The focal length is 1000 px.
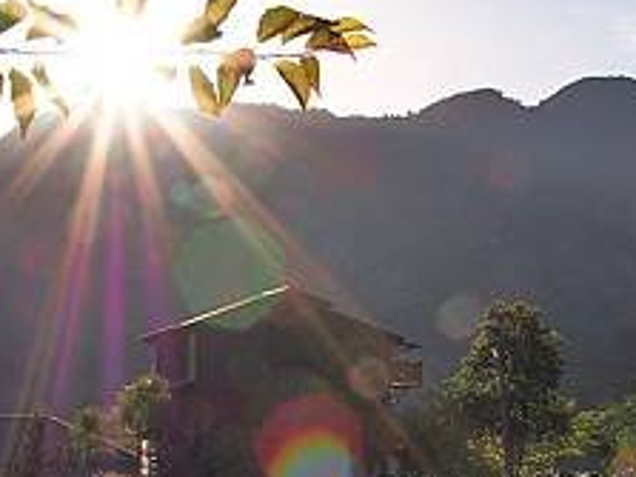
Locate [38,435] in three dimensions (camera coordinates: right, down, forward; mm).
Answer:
(-15688, 11042, 54444)

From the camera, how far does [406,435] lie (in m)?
46.0

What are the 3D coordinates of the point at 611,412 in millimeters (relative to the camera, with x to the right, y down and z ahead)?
(22078, 13208, 75170)

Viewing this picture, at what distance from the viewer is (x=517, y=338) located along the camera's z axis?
5410 centimetres

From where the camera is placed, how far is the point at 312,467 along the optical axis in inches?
1598

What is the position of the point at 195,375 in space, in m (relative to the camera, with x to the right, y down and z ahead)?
(-5.30, 5.93, 42.39)

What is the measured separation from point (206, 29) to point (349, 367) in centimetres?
4140

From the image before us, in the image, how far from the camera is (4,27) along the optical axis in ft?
6.85

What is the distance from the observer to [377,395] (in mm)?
43678

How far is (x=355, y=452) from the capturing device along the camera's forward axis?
139 ft

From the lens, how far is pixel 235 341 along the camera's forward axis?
42587 mm

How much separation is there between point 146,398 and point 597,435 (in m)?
33.0

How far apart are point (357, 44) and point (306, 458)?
1569 inches

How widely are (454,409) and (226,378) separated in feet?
70.6

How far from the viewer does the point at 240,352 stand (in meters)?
42.3

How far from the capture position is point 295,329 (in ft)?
141
